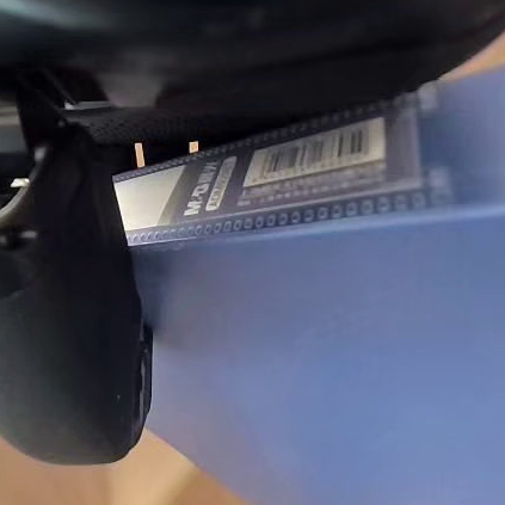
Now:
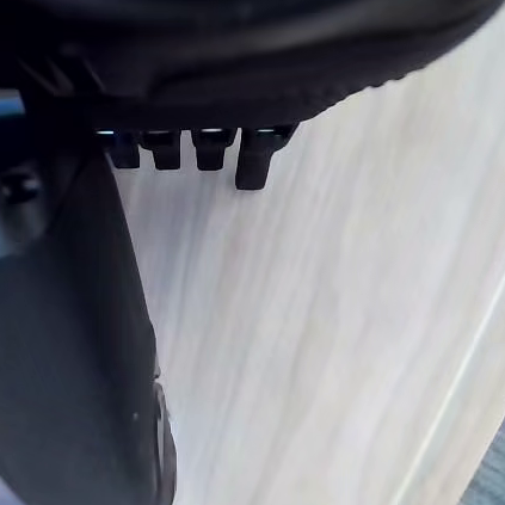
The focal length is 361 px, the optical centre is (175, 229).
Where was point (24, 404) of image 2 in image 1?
on the gripper
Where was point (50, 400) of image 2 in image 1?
on the gripper
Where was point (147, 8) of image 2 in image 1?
on the gripper
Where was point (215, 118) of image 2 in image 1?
on the gripper
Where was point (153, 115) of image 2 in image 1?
on the gripper
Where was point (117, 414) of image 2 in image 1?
on the gripper
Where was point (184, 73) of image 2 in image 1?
on the gripper
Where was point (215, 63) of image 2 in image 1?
on the gripper
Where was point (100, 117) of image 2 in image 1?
on the gripper
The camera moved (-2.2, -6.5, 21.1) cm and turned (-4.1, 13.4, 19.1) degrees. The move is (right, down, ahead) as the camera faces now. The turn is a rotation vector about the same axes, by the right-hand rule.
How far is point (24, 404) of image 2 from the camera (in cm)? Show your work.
Same point in image 1: it moves with the camera, so can't triangulate
Depth ≈ 6.1 cm
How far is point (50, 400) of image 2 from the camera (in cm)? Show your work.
Same point in image 1: it moves with the camera, so can't triangulate
Depth ≈ 6.2 cm
